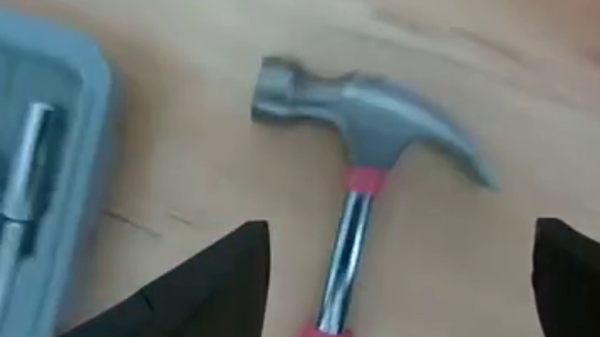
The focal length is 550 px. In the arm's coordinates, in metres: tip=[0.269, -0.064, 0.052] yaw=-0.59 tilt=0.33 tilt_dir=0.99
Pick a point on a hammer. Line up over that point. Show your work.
Hammer: at (344, 269)
Where the gripper would land: (378, 202)
Error right in the image ≈ -0.010 m
Error up in the image ≈ -0.020 m
Image right, in the arm's axes = (cos(yaw), sin(yaw)) = (cos(-0.59), sin(-0.59)) = (0.831, -0.556)
Image up, in the arm's axes = (-sin(yaw), cos(yaw)) = (0.556, 0.831)
Move = error right × image right + error up × image up = -0.010 × (0.831, -0.556) + (-0.020) × (0.556, 0.831) = (-0.019, -0.011) m
Goal = tip + move = (0.269, -0.064) + (-0.019, -0.011) = (0.250, -0.075) m
Length of the move = √((-0.019)² + (-0.011)²) = 0.022 m
Lined up before the move (within 0.02 m)? 0.022 ≥ 0.02, so no
